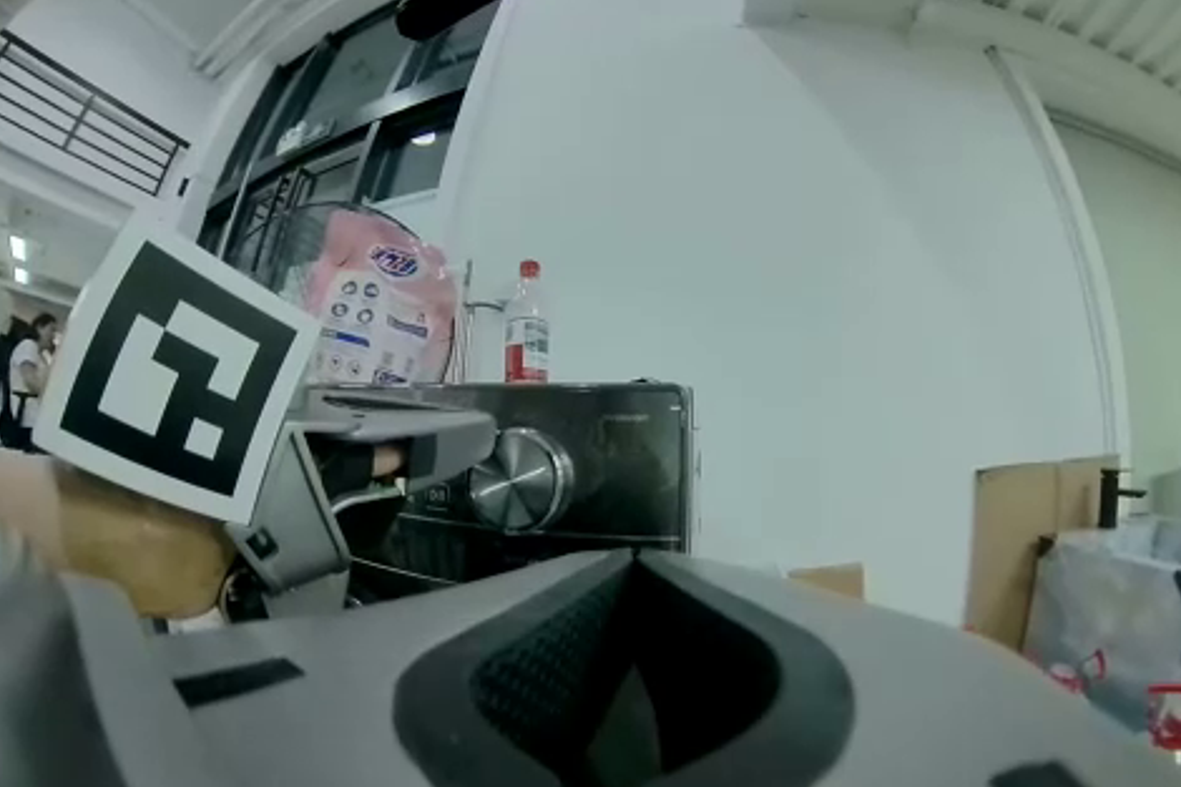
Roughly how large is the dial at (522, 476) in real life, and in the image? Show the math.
Actual size ≈ 6.5 cm
Opposite edges: (522, 428), (522, 534)
Size in the image = 534 - 428 = 106 px
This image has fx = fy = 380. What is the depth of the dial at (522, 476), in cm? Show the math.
Depth = focal length · actual size / size in the image = 380 · 6.5 / 106 = 23.3 cm
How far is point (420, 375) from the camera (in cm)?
51.9
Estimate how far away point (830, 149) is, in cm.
103.7
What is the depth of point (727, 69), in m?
1.141
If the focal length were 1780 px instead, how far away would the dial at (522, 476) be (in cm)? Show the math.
Depth = focal length · actual size / size in the image = 1780 · 6.5 / 106 = 109.2 cm
